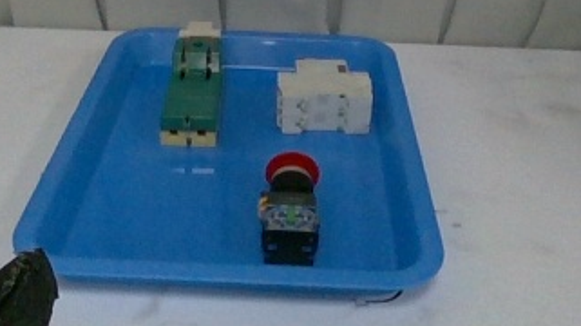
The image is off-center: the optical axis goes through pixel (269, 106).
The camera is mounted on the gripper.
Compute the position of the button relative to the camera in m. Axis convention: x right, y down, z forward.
(0.013, 0.065, 0.466)
